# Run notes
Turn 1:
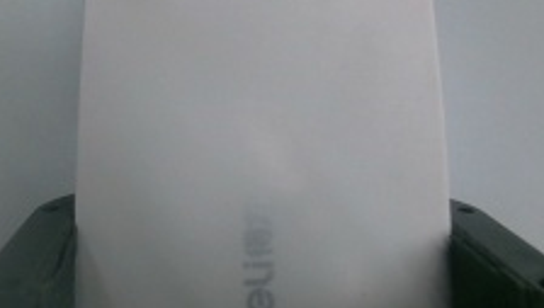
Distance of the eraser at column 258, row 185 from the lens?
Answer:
7.9 centimeters
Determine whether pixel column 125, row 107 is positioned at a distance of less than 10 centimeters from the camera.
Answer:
yes
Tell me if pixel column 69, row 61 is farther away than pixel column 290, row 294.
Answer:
yes
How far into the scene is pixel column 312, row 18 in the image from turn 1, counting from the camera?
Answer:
8.8 centimeters
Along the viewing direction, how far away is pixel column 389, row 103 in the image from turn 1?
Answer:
8.7 centimeters
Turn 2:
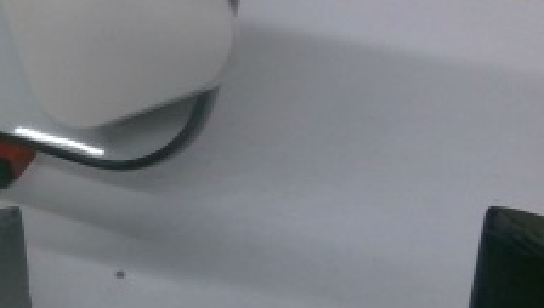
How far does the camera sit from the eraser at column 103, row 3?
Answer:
15.1 centimeters
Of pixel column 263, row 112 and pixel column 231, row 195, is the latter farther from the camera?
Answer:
no
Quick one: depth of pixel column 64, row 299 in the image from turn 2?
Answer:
15.5 centimeters
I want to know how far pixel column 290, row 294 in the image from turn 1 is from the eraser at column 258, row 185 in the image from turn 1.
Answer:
1.7 centimeters
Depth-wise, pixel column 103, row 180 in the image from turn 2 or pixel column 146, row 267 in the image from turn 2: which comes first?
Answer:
pixel column 146, row 267 in the image from turn 2
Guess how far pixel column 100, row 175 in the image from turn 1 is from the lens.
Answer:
7.6 centimeters
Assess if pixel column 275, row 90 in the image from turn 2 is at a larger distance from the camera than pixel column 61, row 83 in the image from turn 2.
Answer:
yes
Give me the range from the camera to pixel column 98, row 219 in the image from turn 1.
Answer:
7.5 centimeters
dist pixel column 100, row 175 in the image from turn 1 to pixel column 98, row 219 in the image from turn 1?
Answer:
0.7 centimeters
